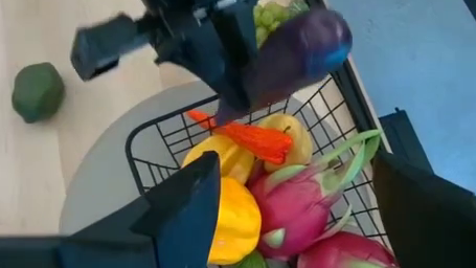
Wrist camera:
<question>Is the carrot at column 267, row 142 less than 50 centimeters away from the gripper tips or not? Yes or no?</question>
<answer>yes</answer>
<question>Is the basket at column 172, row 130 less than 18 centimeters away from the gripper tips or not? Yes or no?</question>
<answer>no</answer>
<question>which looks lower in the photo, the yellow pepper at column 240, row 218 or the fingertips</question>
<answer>the yellow pepper at column 240, row 218</answer>
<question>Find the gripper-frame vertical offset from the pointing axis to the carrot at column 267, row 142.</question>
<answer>down: 9.6 centimeters</answer>
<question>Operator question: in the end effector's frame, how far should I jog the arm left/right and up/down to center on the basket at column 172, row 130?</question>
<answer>left: 11.9 centimeters, down: 11.8 centimeters</answer>
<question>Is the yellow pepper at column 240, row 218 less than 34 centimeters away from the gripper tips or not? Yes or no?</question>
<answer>yes</answer>
